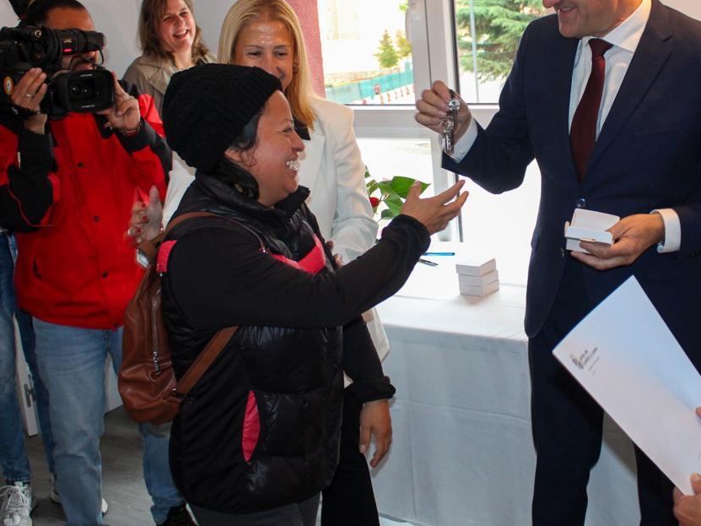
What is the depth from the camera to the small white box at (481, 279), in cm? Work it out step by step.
Edge pixels: (458, 281), (498, 276)
Actual size across the line of sight ≈ 13.9 cm
Apparent size = √((498 − 458)² + (281 − 276)²) = 40 px
Focal length ≈ 870 px
Depth = focal length × actual size / apparent size = 870 × 13.9 / 40 = 302.3 cm
